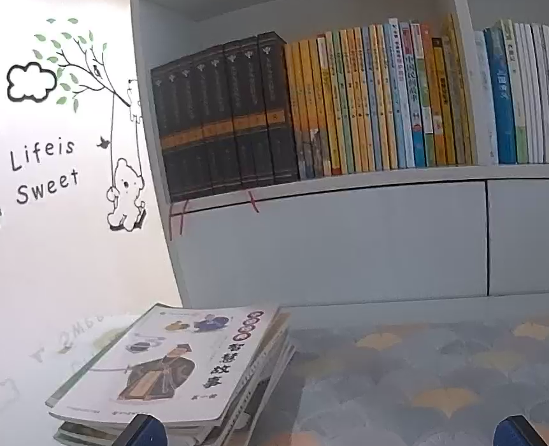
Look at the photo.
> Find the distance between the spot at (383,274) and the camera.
About 54.2 cm.
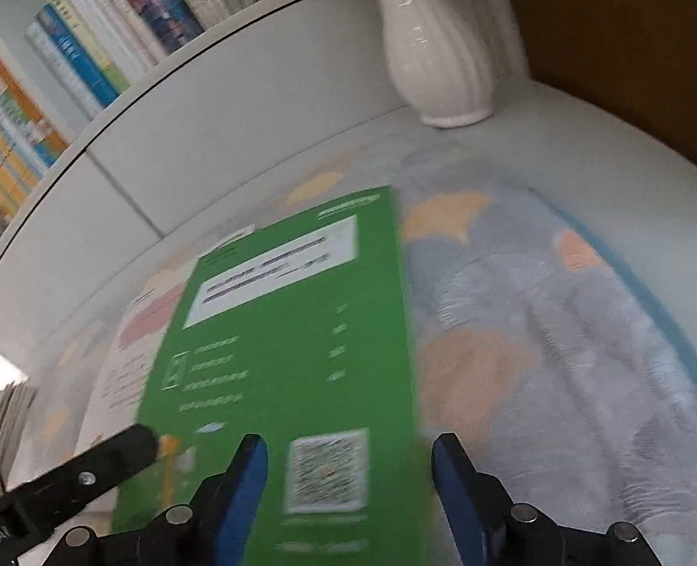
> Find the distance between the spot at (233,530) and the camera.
About 7.1 cm.
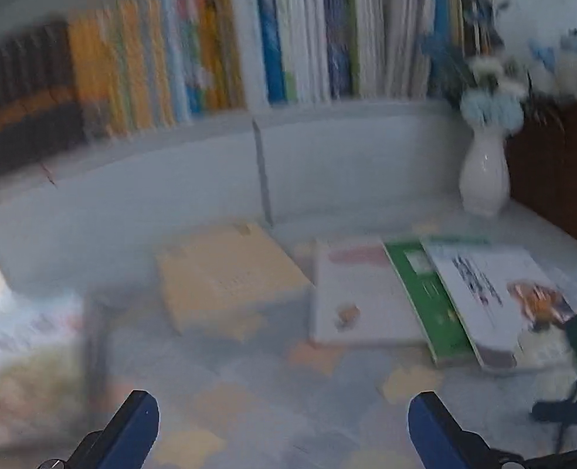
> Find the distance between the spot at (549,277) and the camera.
About 38.4 cm.
